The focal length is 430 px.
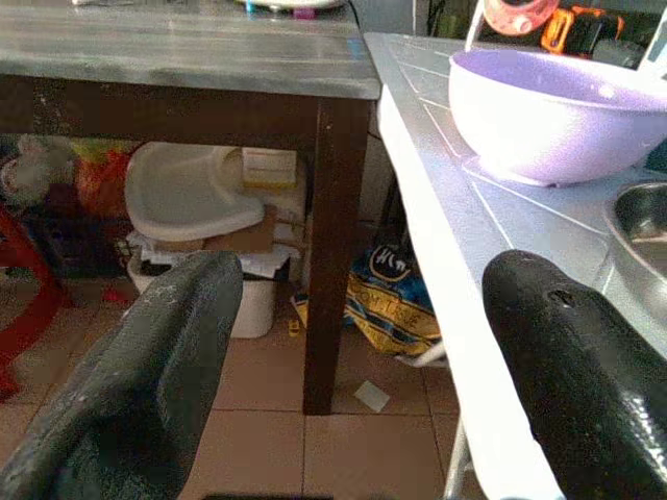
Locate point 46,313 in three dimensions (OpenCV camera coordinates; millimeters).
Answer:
(-650, 145, 939)

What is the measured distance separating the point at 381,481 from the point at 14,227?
2.969 ft

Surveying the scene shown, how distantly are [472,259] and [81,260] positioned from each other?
120.7 centimetres

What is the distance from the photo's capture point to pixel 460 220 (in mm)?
234

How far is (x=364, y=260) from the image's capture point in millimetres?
996

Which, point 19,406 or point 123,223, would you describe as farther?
point 123,223

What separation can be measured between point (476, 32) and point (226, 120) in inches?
18.79

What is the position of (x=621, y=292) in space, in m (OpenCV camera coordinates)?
(0.129, 0.020, 0.190)

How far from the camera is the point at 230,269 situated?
3.68 inches

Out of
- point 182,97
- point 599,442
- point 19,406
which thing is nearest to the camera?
point 599,442

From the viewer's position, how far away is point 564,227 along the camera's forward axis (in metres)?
0.238

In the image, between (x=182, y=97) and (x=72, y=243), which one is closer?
(x=182, y=97)

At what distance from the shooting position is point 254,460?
32.11 inches

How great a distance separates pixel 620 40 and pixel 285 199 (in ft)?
2.310

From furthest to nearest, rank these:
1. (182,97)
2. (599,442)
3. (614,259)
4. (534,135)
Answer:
(182,97) → (534,135) → (614,259) → (599,442)

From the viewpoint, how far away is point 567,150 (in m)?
0.233

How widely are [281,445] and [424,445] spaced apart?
29.2 cm

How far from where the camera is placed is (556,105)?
21.6cm

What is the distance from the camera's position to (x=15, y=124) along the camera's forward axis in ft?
1.611

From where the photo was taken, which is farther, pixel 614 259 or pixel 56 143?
pixel 56 143

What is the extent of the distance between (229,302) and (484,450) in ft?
0.367

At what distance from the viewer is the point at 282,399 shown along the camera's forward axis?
92.0 centimetres

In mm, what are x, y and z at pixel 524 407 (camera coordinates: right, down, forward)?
(37, 31, 83)
